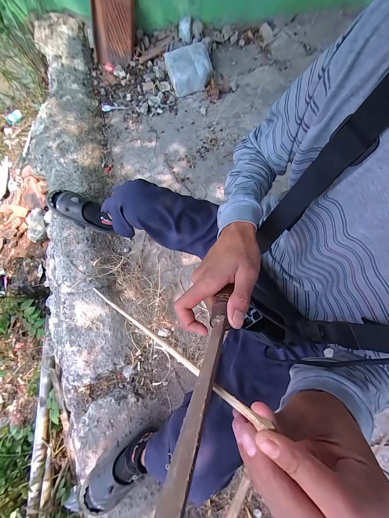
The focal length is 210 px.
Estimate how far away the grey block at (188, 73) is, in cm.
108.1
